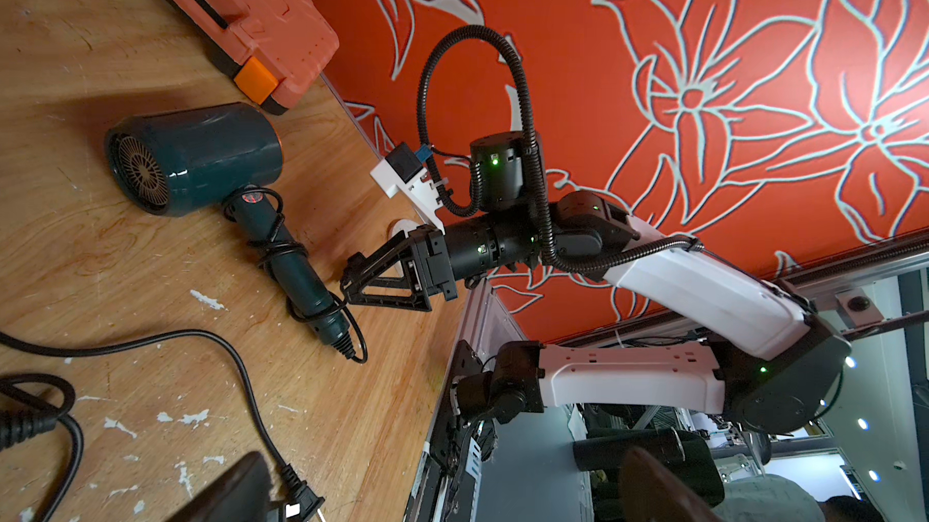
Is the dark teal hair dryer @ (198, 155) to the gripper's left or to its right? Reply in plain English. The dark teal hair dryer @ (198, 155) is positioned to the gripper's left.
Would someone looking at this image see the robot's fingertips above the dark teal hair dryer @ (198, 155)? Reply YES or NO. NO.
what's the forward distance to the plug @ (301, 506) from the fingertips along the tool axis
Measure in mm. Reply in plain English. Looking down the gripper's axis, the fingertips are behind the plug @ (301, 506) by 112 mm.
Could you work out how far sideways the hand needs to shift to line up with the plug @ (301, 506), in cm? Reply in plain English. Seen from the wrist camera, the plug @ (301, 506) is offset from the fingertips by 11.8 cm to the left.
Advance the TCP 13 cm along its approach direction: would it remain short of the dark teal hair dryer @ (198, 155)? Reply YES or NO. YES.
